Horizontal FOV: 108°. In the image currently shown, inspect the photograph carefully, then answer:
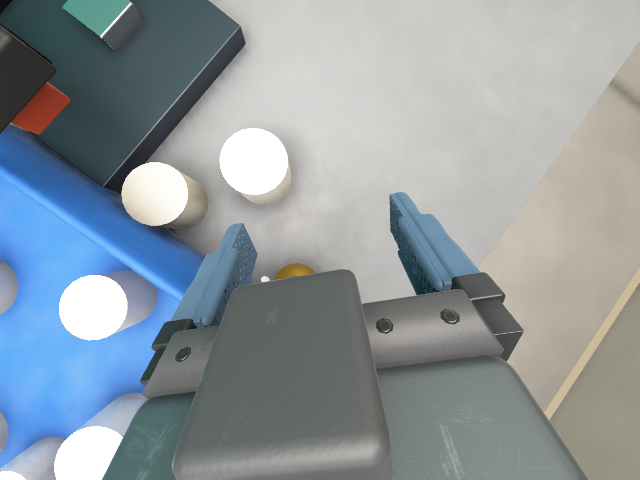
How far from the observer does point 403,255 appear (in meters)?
0.132

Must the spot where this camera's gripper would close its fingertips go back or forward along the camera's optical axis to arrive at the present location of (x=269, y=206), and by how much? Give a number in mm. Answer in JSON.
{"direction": "forward", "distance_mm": 133}

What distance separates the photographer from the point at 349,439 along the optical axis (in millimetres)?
31

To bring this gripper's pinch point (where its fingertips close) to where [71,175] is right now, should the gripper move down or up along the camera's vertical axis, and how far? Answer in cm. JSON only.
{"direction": "up", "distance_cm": 5.4}

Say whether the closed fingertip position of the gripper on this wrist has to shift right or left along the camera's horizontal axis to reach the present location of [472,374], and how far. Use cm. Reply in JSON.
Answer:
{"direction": "right", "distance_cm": 3.5}

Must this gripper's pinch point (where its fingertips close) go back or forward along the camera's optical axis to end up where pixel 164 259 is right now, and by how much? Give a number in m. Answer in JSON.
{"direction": "forward", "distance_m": 0.037}

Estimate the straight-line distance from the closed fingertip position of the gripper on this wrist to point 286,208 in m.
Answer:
0.143

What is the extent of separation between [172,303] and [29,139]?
0.222m

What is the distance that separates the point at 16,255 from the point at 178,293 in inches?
10.27

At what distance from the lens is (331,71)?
30.1cm

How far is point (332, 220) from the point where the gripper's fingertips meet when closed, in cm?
13.9

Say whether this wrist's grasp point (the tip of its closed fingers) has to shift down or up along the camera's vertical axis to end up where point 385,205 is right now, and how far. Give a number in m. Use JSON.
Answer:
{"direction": "up", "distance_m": 0.035}

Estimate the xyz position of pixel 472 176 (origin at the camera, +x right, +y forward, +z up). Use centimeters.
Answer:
(20.1, 30.8, 8.3)

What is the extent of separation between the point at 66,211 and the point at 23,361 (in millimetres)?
238

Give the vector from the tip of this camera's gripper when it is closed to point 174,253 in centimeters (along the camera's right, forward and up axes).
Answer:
(-13.6, 6.2, -2.2)

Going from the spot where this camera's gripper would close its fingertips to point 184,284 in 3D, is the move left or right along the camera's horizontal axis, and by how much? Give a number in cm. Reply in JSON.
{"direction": "left", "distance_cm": 10.2}

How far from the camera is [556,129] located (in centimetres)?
31.8

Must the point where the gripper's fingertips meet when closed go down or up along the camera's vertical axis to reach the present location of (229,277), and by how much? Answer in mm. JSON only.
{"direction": "down", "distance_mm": 29}

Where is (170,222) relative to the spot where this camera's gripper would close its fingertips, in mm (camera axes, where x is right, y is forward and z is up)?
(-149, 78, 8)

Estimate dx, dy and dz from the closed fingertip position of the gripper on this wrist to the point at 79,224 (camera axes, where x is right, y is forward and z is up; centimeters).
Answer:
(-16.6, 0.5, 0.2)
